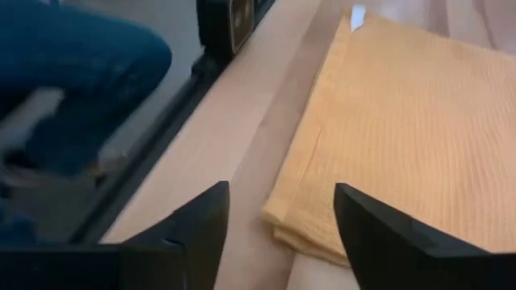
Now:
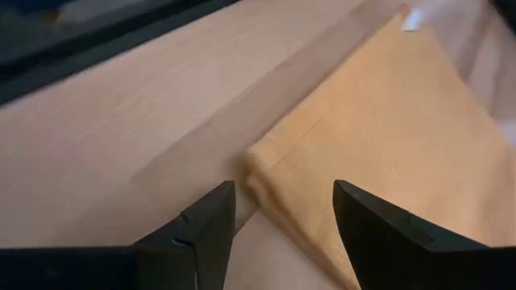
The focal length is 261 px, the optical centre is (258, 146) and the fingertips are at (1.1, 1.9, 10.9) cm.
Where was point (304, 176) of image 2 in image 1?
[319, 209]
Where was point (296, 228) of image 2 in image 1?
[332, 254]
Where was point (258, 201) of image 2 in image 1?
[292, 247]
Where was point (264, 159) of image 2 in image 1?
[280, 209]
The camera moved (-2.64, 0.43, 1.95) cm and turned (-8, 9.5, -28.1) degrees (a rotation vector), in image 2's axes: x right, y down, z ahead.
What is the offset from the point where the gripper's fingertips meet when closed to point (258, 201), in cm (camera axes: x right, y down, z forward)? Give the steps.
Match in image 1: (292, 247)
Lens distortion: small
Without the rotation = (292, 247) rotated by (8, -9.5, 28.1) degrees = (209, 202)
Shift in x = 209 - 258 = -49 px
Pixels from centre = 209 - 258 = -49 px
Depth = (focal length * move right - pixels from centre * move ahead) / shift = (261 * (-2.64) - (-49) * 1.95) / (-49) = (-689.04 - (-95.55)) / (-49) = -593.49 / (-49) = 12.1 cm
Right of the camera = (x - centre x) * depth / focal length = (258 - 258) * 12.1 / 261 = 0.0 cm
Down from the camera = (y - centre y) * depth / focal length = (201 - 146) * 12.1 / 261 = 2.5 cm
Offset = (right, down, depth) - fingertips = (0.0, 2.5, 12.1) - (1.1, 1.9, 10.9) = (-1.1, 0.6, 1.2) cm
Would closing now pinch that exact spot? maybe
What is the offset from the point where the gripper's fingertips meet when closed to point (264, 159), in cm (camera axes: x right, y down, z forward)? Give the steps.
Match in image 1: (280, 209)
Lens distortion: small
Without the rotation = (280, 209) rotated by (8, -9.5, 28.1) degrees = (215, 166)
Shift in x = 215 - 264 = -49 px
Pixels from centre = 215 - 258 = -43 px
Depth = (focal length * move right - pixels from centre * move ahead) / shift = (261 * (-2.64) - (-43) * 1.95) / (-49) = (-689.04 - (-83.85)) / (-49) = -605.19 / (-49) = 12.4 cm
Right of the camera = (x - centre x) * depth / focal length = (264 - 258) * 12.4 / 261 = 0.3 cm
Down from the camera = (y - centre y) * depth / focal length = (159 - 146) * 12.4 / 261 = 0.6 cm
Offset = (right, down, depth) - fingertips = (0.3, 0.6, 12.4) - (1.1, 1.9, 10.9) = (-0.8, -1.3, 1.5) cm
Would closing now pinch that exact spot? no
